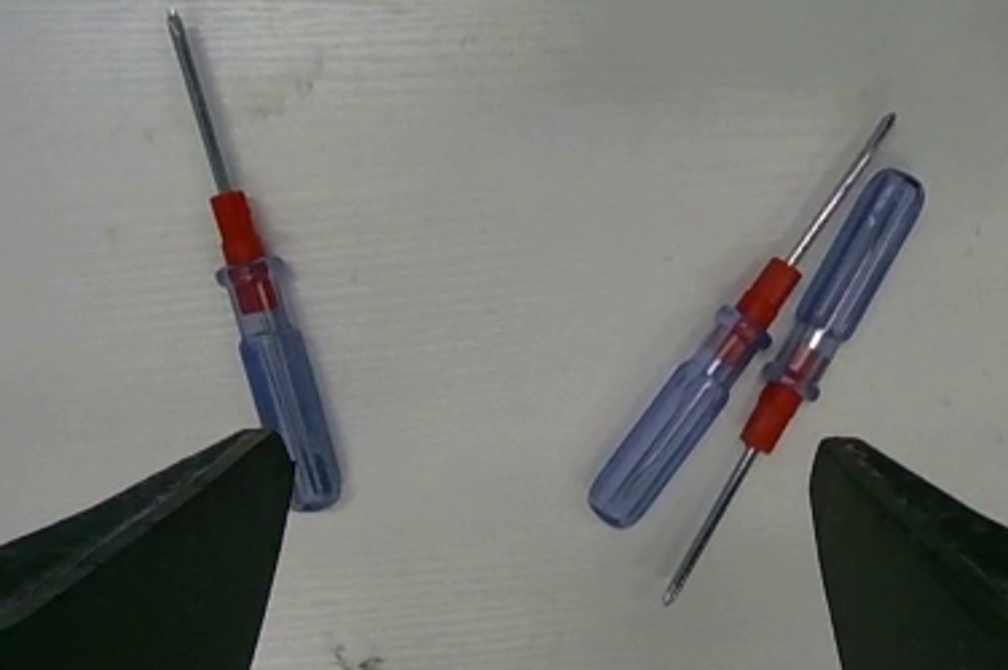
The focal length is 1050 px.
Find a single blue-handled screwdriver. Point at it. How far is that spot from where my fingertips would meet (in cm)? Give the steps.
Where the fingertips would meet: pixel (548, 458), depth ≈ 14.9 cm
Single blue-handled screwdriver: pixel (264, 349), depth ≈ 32.0 cm
Ahead = object depth - fingertip depth = 32.0 - 14.9 = 17.1 cm
Right of the fingertips ≈ -9.3 cm
Down from the fingertips ≈ -1.4 cm
Total distance = √(ahead² + right² + down²) = √(17.1² + (-9.3)² + (-1.4)²) = 19.5 cm
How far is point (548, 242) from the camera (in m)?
0.34
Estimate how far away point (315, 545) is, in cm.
34.2
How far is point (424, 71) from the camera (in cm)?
32.9
